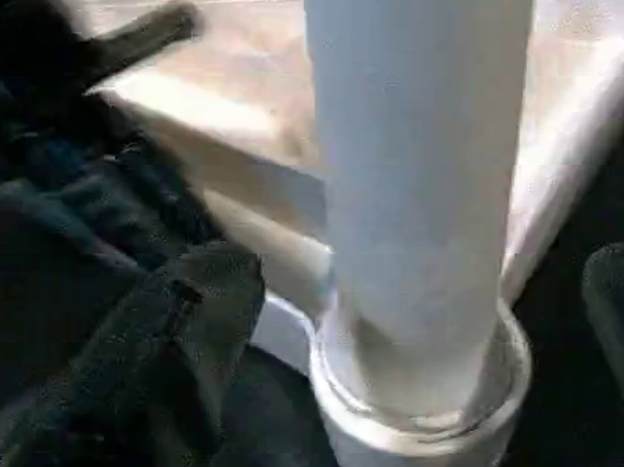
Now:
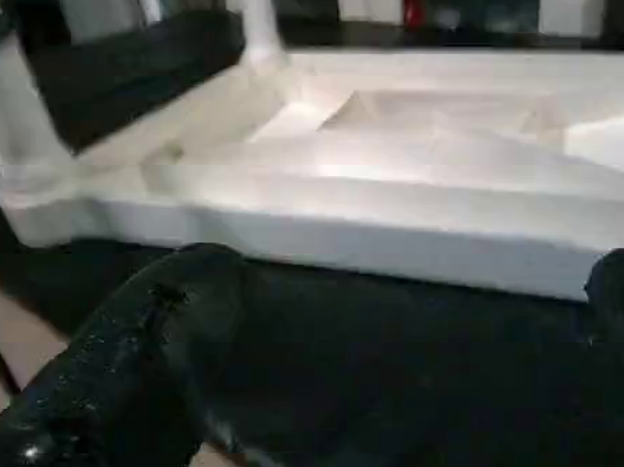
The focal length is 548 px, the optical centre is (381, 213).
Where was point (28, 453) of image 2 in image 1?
on the gripper
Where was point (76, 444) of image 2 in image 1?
on the gripper
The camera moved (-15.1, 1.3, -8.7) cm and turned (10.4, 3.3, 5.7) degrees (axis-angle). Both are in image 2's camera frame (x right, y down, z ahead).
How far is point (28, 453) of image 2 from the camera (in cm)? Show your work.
Same point in image 1: it moves with the camera, so can't triangulate
Depth ≈ 5.4 cm
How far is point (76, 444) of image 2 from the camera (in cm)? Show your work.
Same point in image 1: it moves with the camera, so can't triangulate
Depth ≈ 5.6 cm
